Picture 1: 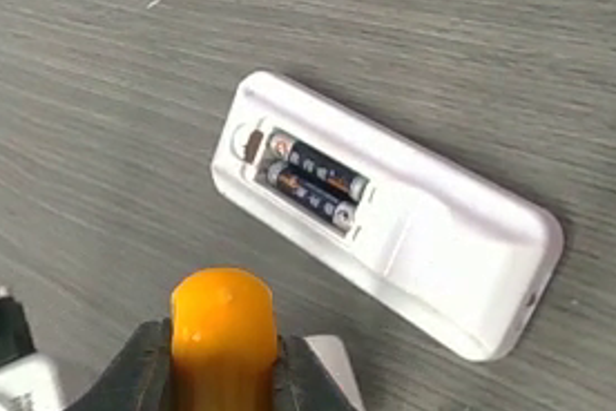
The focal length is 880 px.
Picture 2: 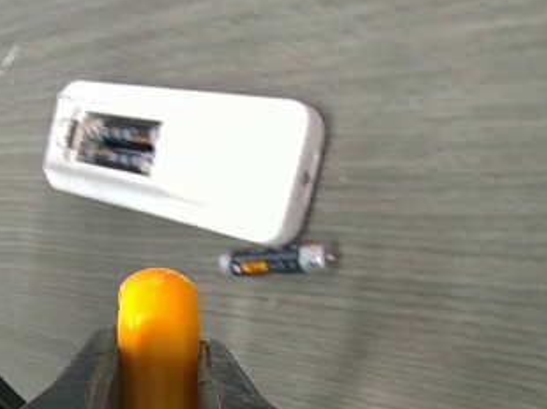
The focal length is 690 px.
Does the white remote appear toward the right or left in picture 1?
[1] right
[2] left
[1] right

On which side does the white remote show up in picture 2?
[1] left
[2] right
[1] left

